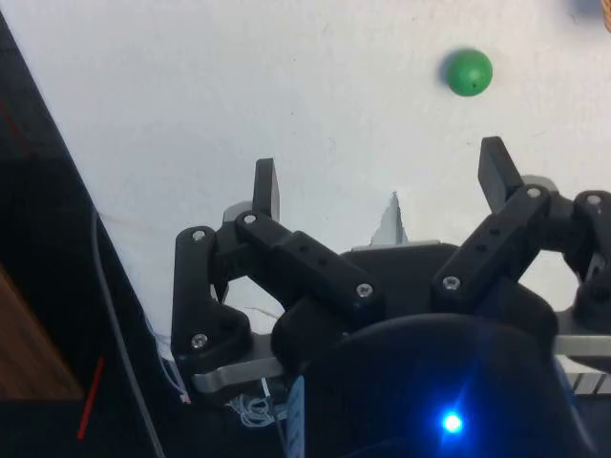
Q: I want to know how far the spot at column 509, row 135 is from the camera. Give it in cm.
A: 64.1 cm.
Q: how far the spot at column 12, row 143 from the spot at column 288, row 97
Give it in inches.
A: 48.5 in.
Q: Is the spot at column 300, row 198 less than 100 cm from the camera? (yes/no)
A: Yes.
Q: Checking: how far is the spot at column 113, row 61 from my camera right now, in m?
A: 0.584 m.
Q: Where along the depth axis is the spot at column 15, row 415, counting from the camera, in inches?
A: 43.9 in.
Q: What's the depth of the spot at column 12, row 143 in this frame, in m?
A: 1.567 m.
